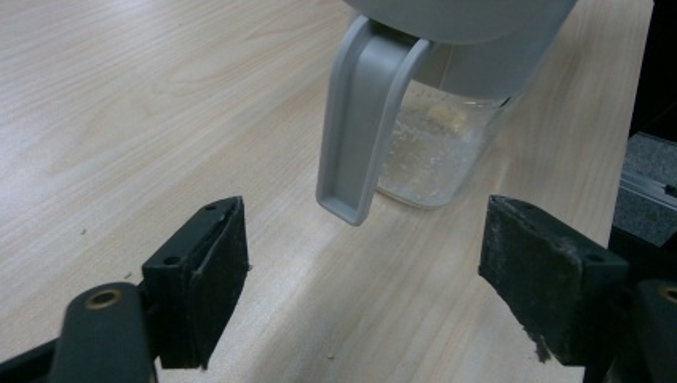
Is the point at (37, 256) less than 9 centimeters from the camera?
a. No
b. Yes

a.

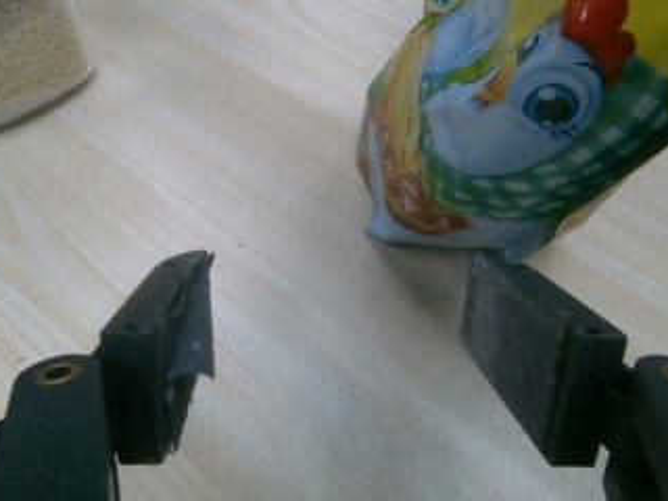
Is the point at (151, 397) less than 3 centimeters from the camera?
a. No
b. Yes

a.

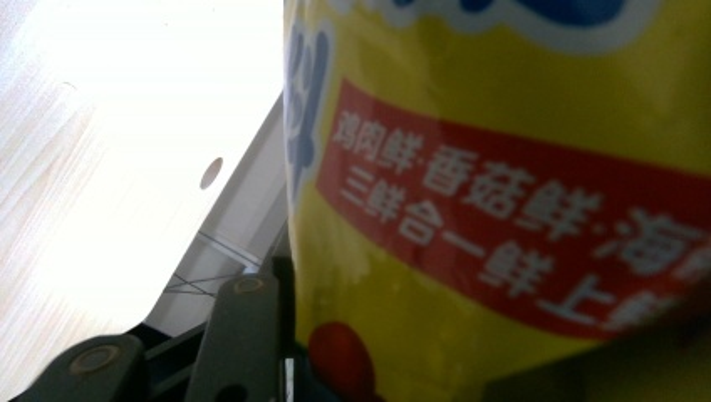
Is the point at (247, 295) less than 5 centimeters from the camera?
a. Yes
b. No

b.

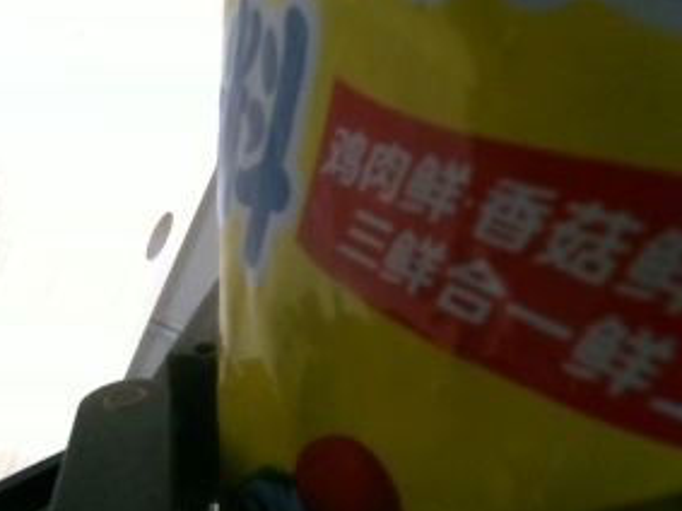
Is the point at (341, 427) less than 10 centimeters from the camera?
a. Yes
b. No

a.

